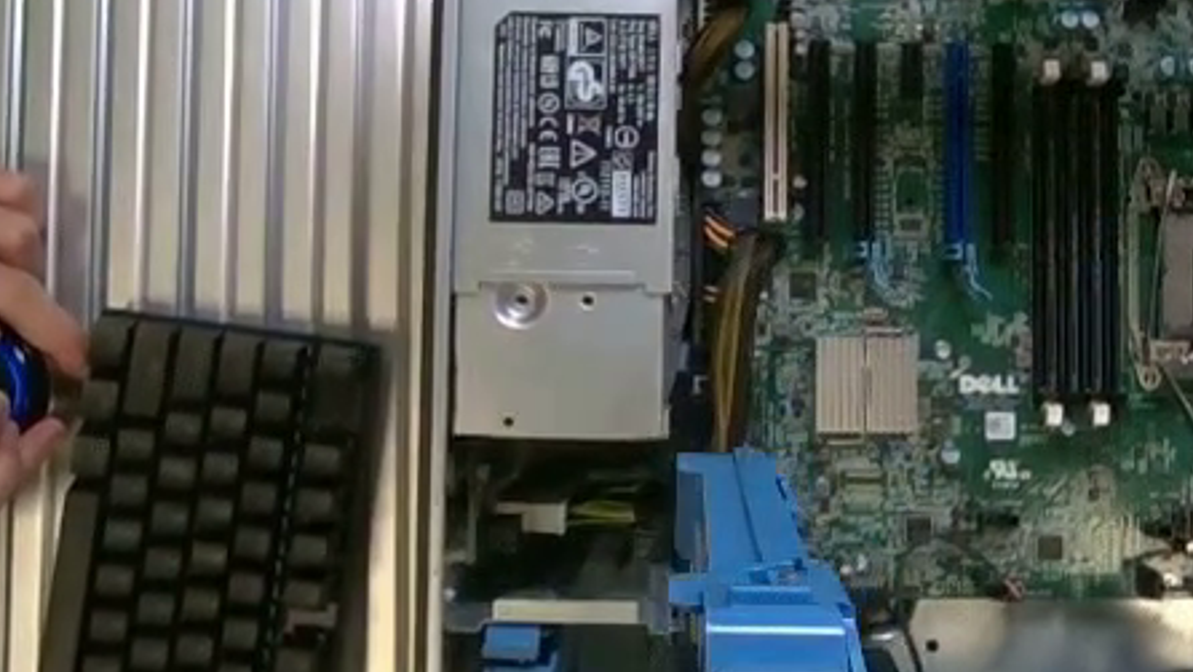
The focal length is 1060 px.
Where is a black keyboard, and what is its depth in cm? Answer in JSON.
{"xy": [183, 609], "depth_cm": 44.3}
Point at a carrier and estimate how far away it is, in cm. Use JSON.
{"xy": [774, 665], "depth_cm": 10.7}
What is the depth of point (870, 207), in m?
0.461
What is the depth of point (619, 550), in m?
0.392
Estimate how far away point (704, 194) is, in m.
0.462
